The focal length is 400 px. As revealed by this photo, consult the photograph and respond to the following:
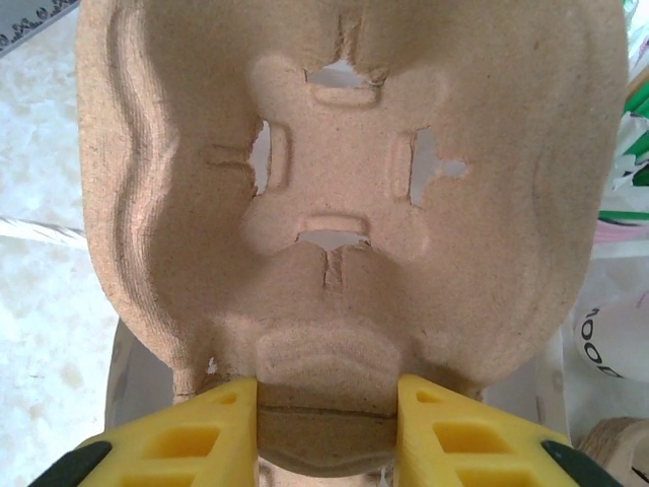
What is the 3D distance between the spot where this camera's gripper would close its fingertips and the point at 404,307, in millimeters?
28

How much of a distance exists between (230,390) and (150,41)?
71 millimetres

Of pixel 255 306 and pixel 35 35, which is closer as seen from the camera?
pixel 255 306

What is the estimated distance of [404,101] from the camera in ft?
0.303

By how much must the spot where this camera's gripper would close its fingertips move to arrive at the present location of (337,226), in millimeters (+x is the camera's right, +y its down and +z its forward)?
(2, -41, 7)

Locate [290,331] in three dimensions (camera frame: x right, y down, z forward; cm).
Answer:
(-0.7, 1.8, 8.7)

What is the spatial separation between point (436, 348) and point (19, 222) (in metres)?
0.438

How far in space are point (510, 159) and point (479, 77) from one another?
0.018 metres

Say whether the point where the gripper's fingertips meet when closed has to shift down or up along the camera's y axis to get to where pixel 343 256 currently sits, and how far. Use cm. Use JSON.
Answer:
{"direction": "up", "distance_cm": 3.3}

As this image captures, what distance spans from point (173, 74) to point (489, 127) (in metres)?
0.065

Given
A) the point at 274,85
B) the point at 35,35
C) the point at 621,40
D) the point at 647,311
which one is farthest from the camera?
the point at 35,35

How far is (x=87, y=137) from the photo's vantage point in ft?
0.245

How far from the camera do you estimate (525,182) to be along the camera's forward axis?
0.078 metres

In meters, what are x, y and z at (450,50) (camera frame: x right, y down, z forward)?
(0.026, -0.041, 0.082)

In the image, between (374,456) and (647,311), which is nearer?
(374,456)

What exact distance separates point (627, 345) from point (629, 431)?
0.203 feet

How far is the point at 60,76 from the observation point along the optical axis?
43.8 centimetres

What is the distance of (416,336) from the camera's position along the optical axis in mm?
92

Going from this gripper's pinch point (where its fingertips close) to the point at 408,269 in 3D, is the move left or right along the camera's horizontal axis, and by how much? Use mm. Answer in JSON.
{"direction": "right", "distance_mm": 20}

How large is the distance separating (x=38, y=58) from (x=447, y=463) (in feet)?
1.869

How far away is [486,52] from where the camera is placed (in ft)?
0.256

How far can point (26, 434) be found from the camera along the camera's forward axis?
331 mm

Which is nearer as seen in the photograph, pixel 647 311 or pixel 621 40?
pixel 621 40

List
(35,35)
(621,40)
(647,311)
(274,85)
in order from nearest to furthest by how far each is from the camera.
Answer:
1. (621,40)
2. (274,85)
3. (647,311)
4. (35,35)

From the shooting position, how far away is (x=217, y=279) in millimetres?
95

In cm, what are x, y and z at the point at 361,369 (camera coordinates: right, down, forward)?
(0.8, 2.6, 8.5)

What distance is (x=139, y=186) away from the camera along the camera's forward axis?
7.9 centimetres
